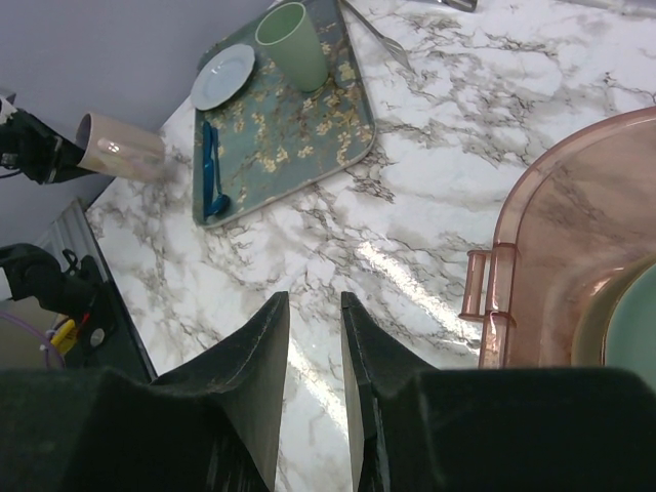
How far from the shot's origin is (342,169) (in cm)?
53.7

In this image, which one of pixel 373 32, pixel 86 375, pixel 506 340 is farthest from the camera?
pixel 373 32

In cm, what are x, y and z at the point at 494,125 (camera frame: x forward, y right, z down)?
(46.2, 18.9, -14.2)

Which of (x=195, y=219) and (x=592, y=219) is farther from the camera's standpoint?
(x=195, y=219)

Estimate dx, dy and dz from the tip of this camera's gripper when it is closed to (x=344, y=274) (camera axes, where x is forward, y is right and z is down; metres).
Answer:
(0.323, 0.023, 0.011)

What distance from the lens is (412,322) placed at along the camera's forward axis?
0.41 m

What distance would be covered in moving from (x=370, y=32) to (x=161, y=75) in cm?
44.0

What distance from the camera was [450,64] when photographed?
53.0cm

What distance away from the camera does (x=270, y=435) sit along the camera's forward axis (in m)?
0.11

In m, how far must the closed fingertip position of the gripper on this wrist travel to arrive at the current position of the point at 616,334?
0.23

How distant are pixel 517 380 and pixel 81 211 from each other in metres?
0.95

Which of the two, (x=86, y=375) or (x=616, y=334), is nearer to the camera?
(x=86, y=375)

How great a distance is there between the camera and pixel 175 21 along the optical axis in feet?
2.50

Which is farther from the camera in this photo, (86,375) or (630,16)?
(630,16)

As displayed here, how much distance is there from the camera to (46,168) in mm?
570

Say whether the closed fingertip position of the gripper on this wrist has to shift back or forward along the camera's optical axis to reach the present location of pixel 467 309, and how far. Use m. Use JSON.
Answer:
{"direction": "forward", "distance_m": 0.099}

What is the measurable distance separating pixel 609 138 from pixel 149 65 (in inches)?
31.73

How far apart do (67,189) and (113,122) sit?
1.034 feet

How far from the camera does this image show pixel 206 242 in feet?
1.98

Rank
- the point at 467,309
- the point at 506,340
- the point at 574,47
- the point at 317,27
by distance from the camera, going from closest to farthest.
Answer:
the point at 506,340 → the point at 467,309 → the point at 574,47 → the point at 317,27

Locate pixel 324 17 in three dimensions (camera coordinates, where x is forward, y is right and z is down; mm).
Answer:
(695, -11, -401)

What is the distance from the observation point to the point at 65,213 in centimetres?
84.5

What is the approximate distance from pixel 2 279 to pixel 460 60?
68.2 cm

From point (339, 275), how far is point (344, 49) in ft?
1.25

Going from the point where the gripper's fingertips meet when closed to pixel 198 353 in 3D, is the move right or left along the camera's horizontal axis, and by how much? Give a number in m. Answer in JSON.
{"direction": "left", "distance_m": 0.167}

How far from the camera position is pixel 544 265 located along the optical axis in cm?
37.6

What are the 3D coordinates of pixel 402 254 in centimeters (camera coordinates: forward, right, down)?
(44.8, 7.9, 0.7)
